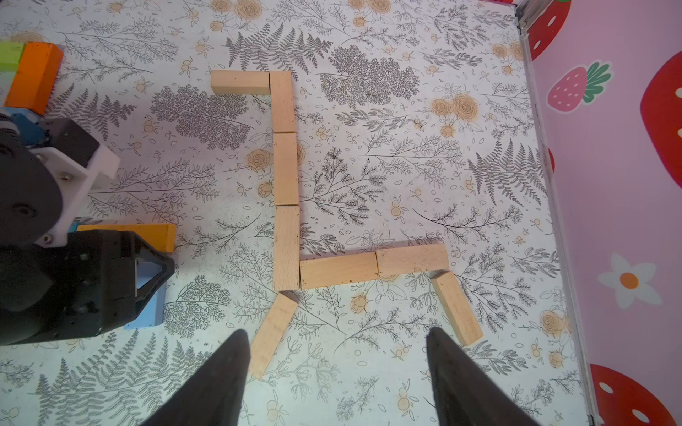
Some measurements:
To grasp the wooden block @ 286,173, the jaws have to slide left.
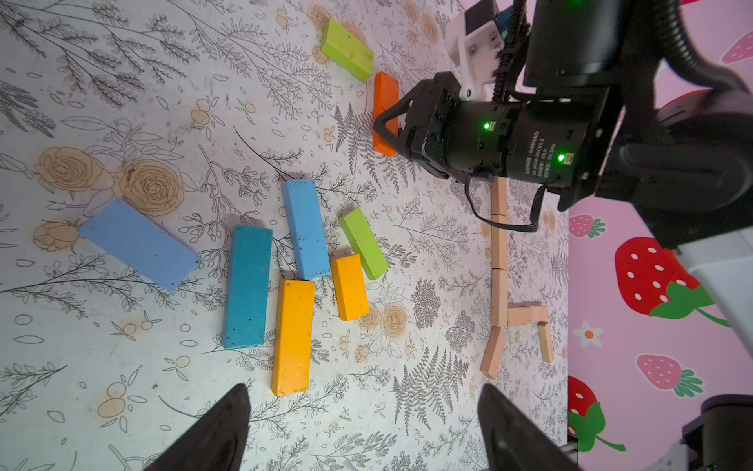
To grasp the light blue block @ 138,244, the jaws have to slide left.
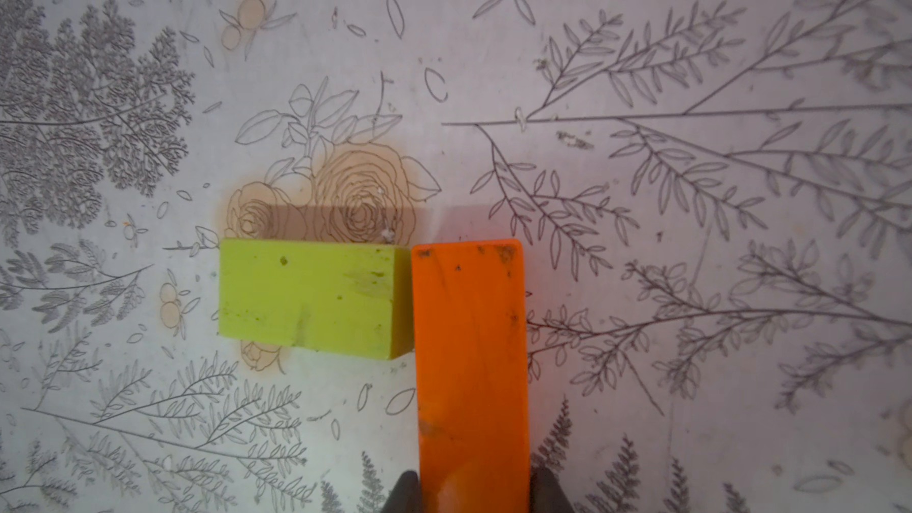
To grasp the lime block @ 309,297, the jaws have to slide left.
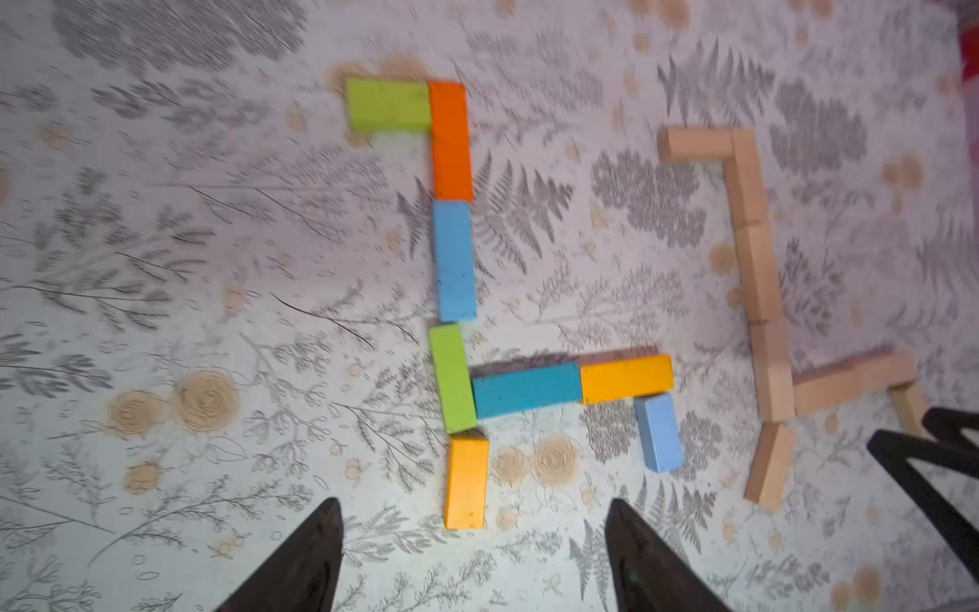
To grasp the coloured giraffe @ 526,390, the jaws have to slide right.
